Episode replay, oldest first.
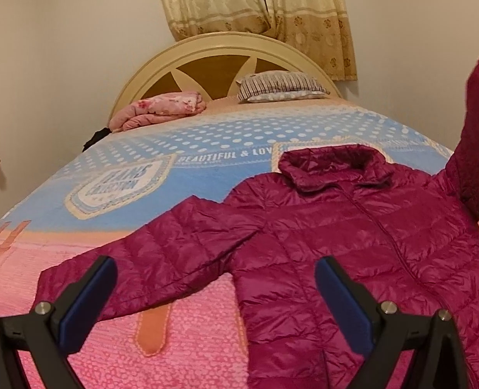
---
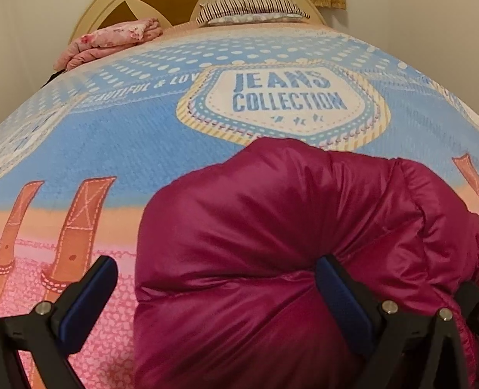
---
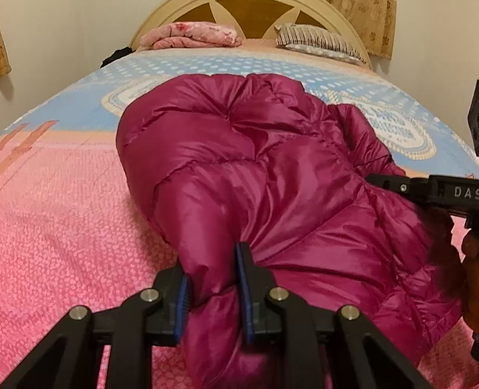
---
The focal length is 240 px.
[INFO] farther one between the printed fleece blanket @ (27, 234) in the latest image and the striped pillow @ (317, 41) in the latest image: the striped pillow
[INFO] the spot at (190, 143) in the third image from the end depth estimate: 31.0 in
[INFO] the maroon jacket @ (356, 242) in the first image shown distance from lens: 10.9 in
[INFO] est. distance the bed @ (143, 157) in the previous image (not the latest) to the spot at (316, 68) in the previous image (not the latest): 15.4 in
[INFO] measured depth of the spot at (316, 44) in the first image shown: 59.4 in
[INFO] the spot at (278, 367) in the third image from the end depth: 6.1 in
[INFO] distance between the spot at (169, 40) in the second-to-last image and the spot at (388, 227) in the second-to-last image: 41.9 in
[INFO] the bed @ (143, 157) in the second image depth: 9.9 in
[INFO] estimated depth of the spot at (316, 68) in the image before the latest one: 16.7 in
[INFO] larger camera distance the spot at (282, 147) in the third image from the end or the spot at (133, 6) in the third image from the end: the spot at (133, 6) in the third image from the end
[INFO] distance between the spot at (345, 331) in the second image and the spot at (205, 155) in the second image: 8.3 in
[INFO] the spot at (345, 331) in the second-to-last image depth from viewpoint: 2.9 in
